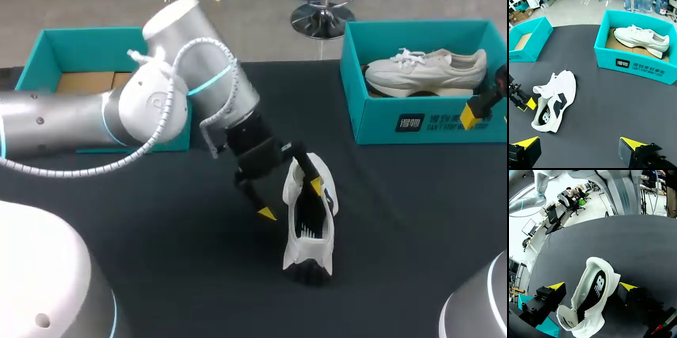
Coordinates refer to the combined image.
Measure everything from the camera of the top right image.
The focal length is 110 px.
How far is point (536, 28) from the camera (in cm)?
52.5
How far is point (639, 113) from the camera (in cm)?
39.8
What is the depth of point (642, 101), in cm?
40.7
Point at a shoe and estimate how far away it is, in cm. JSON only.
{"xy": [554, 101], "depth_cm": 42.4}
